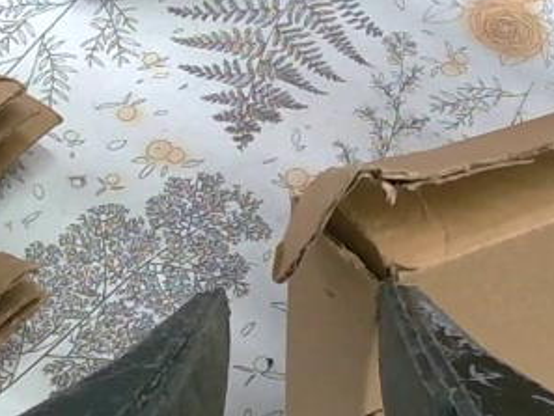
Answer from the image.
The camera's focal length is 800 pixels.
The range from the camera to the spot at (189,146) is 34.8 cm.
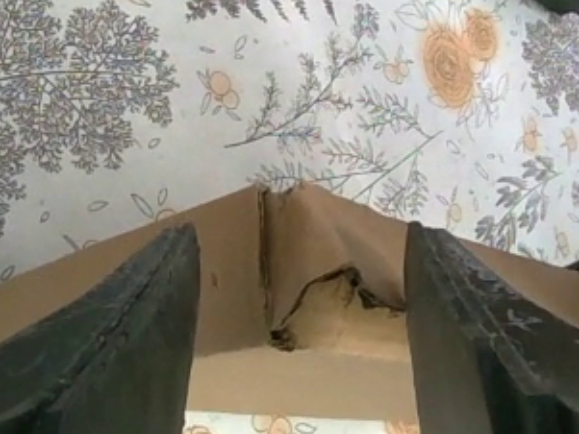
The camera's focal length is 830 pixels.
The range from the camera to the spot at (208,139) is 31.4 cm.
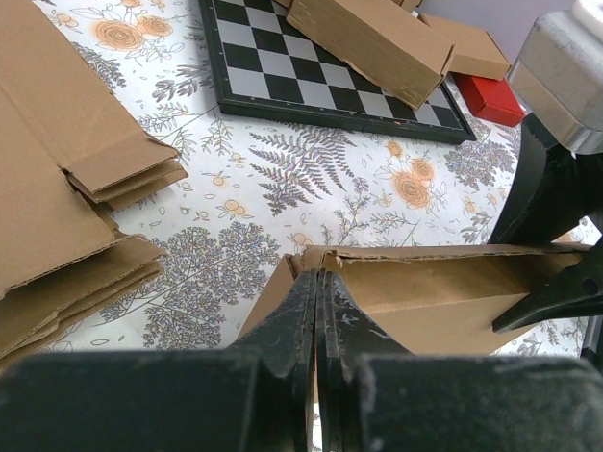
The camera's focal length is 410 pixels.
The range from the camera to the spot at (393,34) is 44.0 cm.
